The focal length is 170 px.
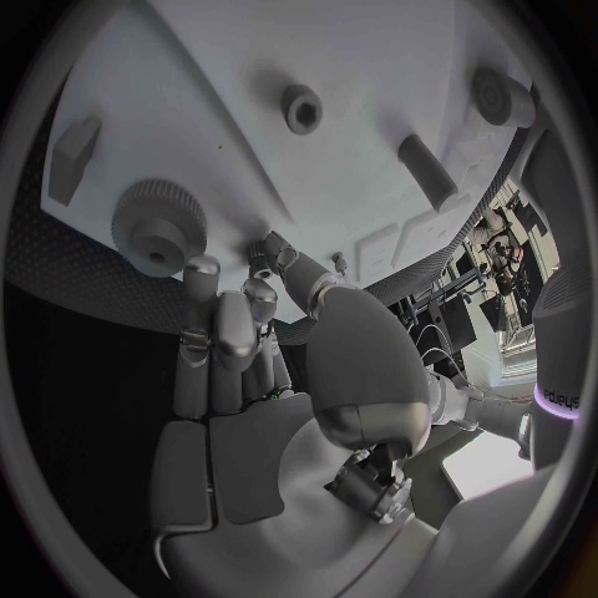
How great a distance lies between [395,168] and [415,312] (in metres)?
1.40

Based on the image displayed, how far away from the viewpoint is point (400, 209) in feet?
0.44

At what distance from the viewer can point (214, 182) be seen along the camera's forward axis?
76mm

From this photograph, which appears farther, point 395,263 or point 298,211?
point 395,263

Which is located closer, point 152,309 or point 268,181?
point 268,181

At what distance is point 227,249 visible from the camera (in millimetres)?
123

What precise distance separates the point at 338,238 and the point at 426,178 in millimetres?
95

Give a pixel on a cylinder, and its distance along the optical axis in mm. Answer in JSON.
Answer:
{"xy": [427, 168], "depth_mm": 58}

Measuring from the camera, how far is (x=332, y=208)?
0.353 ft

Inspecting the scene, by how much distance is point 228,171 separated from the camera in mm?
74

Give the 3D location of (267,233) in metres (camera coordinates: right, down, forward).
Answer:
(-0.020, -0.039, 0.122)

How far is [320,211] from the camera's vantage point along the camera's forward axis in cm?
10.6

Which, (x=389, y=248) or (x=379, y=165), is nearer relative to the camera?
(x=379, y=165)

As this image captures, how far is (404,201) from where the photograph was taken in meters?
0.12

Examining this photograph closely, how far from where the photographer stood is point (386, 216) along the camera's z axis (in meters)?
0.14

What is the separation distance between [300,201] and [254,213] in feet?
0.10

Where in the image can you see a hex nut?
[302, 109]

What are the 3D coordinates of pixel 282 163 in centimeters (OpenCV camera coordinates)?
(-0.6, -5.0, 6.9)

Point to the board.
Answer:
(249, 75)

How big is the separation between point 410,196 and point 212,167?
15.6 centimetres
